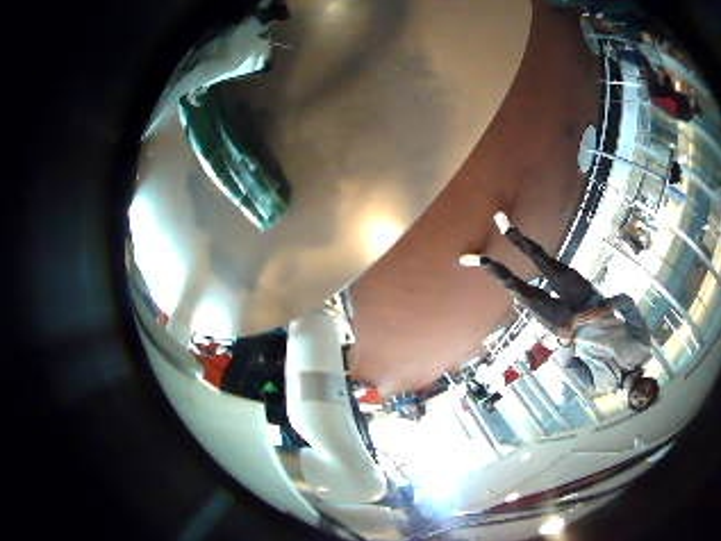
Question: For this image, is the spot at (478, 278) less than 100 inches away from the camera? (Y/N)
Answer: Y

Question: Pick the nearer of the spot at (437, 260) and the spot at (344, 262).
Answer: The spot at (344, 262)

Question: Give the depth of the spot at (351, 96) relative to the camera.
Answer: 3 inches

